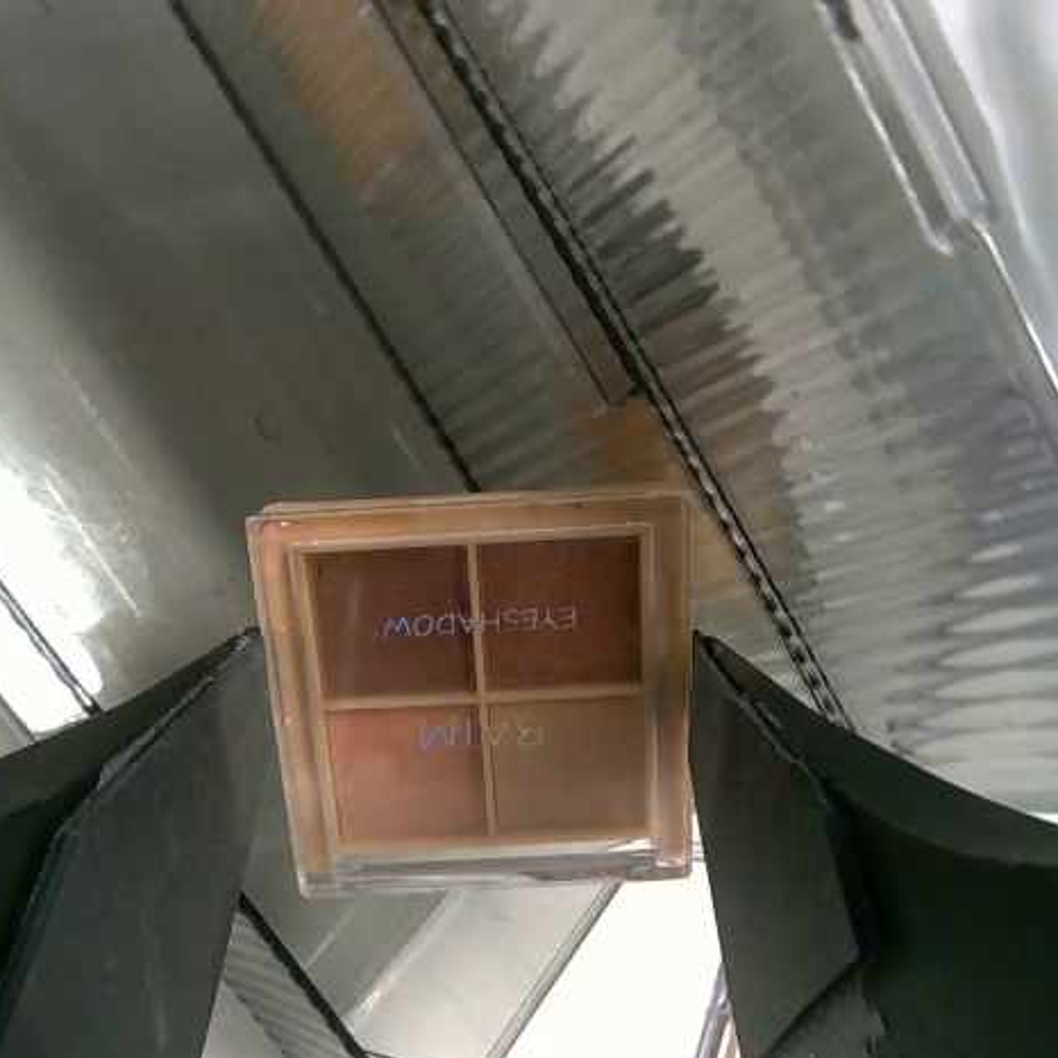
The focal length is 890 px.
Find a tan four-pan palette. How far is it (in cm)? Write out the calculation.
Pixel: (480, 693)
Endpoints: (271, 701), (688, 680)
Apparent size = sqrt((688 - 271)^2 + (701 - 680)^2) = 418 px
Real size: about 6.7 cm
Distance = focal length * real size / apparent size = 890 * 6.7 / 418 = 14.3 cm
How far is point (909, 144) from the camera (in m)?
0.094
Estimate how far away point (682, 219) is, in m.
0.117
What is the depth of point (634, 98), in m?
0.113
